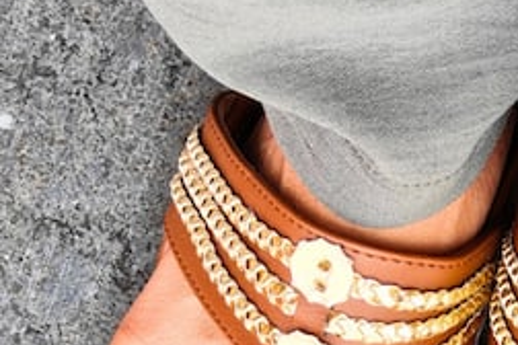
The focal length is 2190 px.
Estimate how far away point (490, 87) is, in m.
0.477
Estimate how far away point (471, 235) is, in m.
0.580
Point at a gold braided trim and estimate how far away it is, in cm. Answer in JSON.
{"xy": [290, 294], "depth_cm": 56.1}
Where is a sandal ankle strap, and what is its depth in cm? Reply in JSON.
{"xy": [317, 282], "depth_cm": 55.6}
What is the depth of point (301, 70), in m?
0.456
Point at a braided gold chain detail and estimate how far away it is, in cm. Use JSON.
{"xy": [274, 333], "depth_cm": 56.5}
